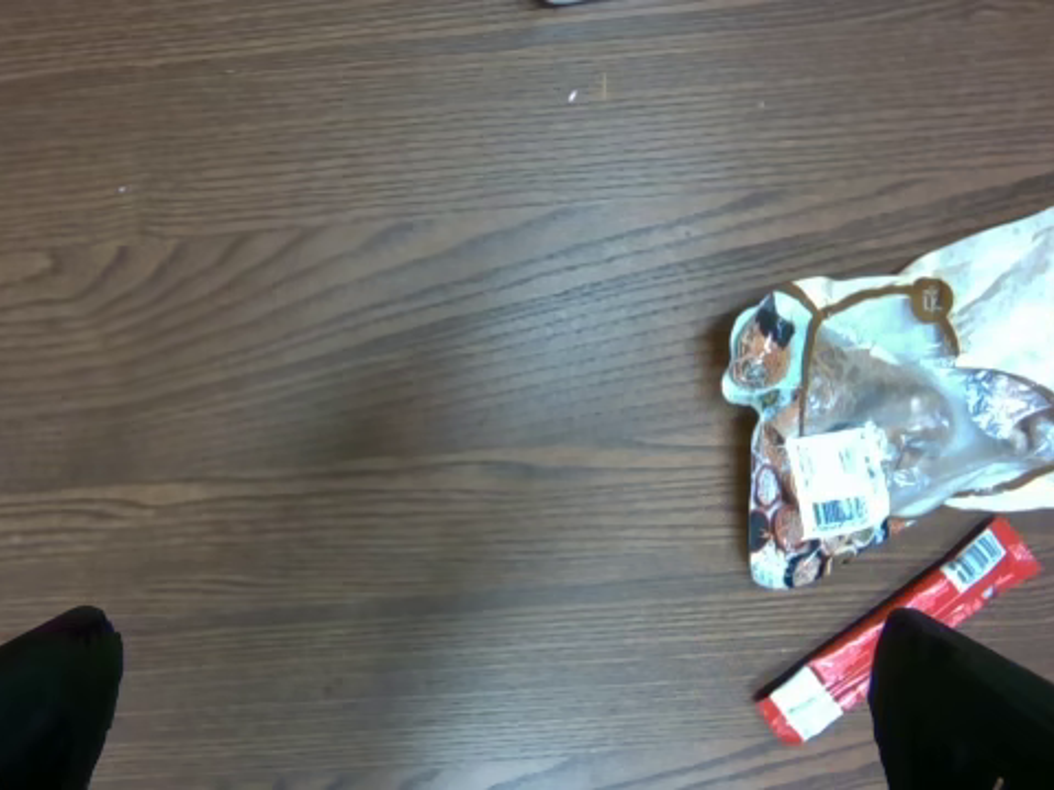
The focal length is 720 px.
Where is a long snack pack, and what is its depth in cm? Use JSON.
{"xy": [993, 562], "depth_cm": 35.8}
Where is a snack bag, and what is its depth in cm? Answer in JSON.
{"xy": [962, 382], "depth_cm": 34.5}
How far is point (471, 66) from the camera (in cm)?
36.0
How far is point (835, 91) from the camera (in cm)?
36.1
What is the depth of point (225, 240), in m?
0.363
